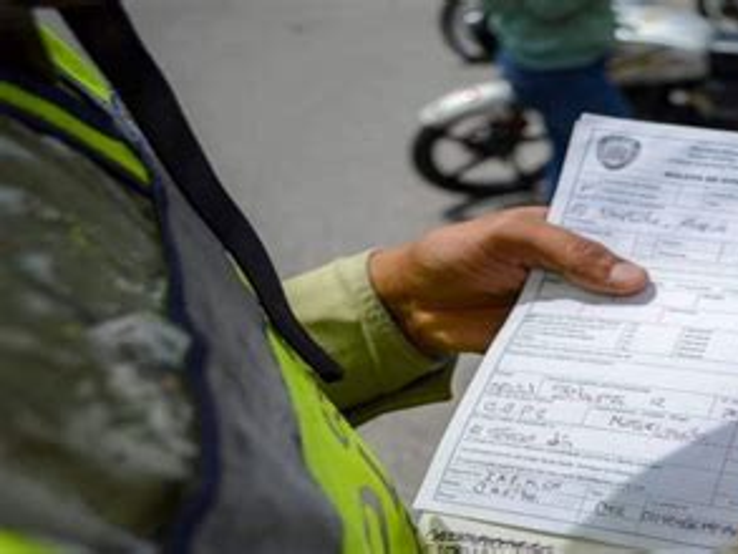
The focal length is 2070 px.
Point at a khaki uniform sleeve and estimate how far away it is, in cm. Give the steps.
Position in the image: (363, 343)
Endpoints: (308, 273), (414, 404)
Size in pixels = sqrt((414 - 308)**2 + (404 - 273)**2) = 169 px
Real size ~ 9.4 cm
Distance from the camera = focal length * real size / size in pixels = 2070 * 9.4 / 169 = 115.1 cm
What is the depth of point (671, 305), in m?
1.123
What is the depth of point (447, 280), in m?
1.146
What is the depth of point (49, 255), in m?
0.766
